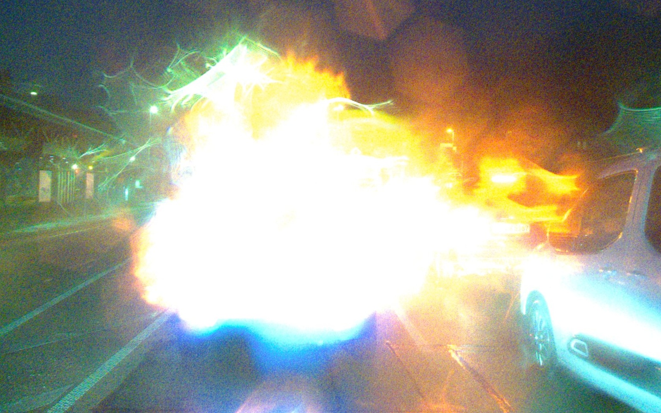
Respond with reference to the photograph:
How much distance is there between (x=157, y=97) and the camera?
15.0 m

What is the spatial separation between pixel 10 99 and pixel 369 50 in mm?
28135

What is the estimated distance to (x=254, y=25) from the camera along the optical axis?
17.9 feet

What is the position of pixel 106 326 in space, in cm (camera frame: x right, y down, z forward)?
(-242, 123, 735)

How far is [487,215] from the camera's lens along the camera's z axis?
9.81 m

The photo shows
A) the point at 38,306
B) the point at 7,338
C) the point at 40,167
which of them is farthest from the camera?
the point at 40,167

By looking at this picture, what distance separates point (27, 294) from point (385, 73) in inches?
1657

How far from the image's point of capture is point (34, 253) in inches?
608

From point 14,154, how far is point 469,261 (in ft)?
76.2

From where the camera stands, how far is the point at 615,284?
443 cm

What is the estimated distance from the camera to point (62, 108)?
138ft

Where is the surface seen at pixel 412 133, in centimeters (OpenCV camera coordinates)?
(602, -512, 4974)

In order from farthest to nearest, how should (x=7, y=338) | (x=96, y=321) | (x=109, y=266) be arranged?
(x=109, y=266) > (x=96, y=321) > (x=7, y=338)

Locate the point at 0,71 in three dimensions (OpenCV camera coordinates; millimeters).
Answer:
(-15644, -6101, 31879)

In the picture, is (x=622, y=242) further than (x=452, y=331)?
No

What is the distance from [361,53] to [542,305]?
4472cm

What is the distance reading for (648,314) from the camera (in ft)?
13.1

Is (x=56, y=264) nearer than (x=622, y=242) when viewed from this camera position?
No

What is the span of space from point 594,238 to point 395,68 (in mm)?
45567

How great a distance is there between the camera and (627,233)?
13.9ft

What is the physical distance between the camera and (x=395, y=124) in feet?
163

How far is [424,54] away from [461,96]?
3943 millimetres

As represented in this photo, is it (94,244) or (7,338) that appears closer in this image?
(7,338)
